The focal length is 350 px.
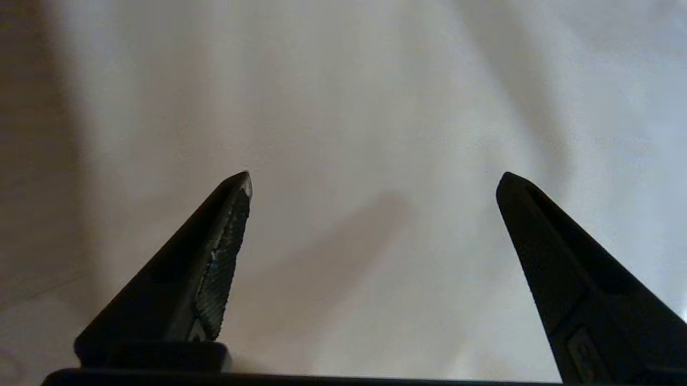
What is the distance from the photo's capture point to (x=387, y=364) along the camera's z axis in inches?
7.11

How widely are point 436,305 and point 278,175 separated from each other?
104 millimetres

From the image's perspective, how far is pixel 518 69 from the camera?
0.189 meters

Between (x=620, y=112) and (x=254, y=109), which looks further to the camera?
(x=620, y=112)

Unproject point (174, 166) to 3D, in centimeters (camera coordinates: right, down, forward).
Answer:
(-7.9, -1.5, 16.0)

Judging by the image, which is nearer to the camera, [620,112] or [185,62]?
[185,62]

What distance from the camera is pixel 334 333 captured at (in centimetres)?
17.3

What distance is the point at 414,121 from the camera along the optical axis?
17.0 cm

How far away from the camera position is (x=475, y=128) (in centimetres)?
17.7

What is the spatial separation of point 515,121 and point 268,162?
129 millimetres

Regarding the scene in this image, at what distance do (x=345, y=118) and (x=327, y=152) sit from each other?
18 millimetres

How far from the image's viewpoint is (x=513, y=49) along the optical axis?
0.191 metres

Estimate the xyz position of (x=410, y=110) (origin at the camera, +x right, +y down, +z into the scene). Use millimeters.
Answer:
(31, -43, 170)

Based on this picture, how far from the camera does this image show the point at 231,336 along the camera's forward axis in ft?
0.547

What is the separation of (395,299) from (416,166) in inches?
2.64

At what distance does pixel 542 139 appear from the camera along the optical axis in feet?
0.610

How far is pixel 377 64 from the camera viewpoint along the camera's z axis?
0.557 feet

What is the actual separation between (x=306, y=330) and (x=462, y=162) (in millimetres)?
114

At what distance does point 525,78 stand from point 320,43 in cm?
11.3

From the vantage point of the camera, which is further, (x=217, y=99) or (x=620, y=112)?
(x=620, y=112)

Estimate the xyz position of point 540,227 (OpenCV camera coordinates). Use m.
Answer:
(0.053, 0.008, 0.096)
